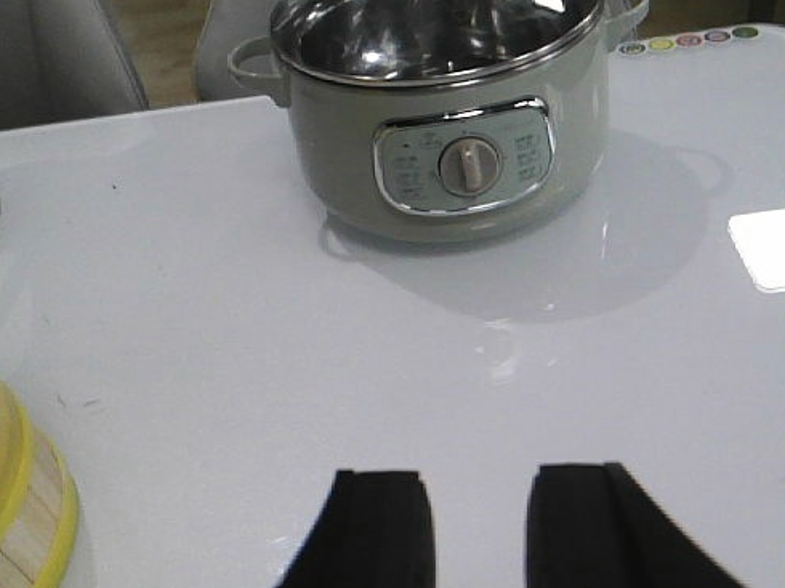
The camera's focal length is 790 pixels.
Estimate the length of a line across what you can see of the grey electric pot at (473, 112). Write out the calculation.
Real size ≈ 24.0 cm
Edges: (266, 93), (606, 93)
Size in the image = 606 - 266 = 340 px
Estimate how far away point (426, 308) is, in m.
0.544
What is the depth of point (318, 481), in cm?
44.8
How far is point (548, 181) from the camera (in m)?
0.546
